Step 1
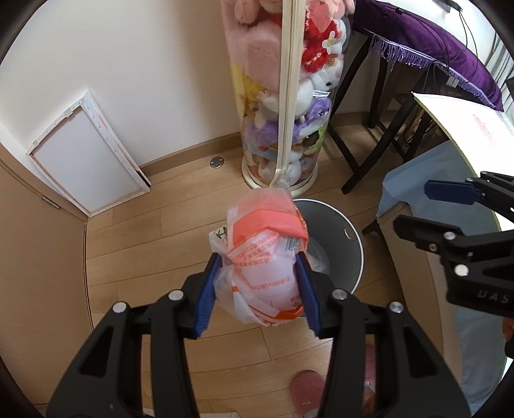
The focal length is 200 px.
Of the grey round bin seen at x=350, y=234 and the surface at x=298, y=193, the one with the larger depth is the surface at x=298, y=193.
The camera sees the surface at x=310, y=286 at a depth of 8 centimetres.
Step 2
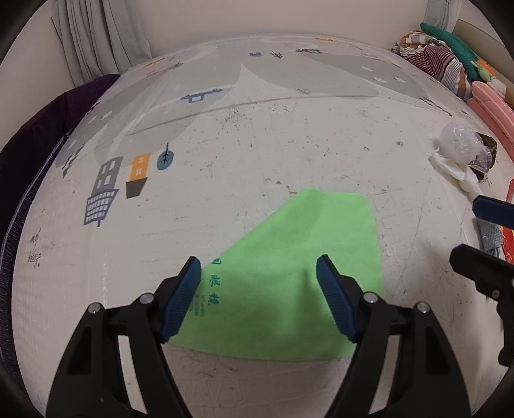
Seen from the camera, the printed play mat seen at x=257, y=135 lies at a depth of 21 centimetres.
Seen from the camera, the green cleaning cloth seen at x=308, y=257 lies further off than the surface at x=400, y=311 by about 8 centimetres.
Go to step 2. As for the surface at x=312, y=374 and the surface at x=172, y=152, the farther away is the surface at x=172, y=152.
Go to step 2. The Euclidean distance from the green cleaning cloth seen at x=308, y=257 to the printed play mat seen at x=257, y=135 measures 14 centimetres.
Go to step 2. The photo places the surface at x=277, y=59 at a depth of 40 centimetres.
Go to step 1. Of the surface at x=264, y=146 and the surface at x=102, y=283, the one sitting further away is the surface at x=102, y=283.
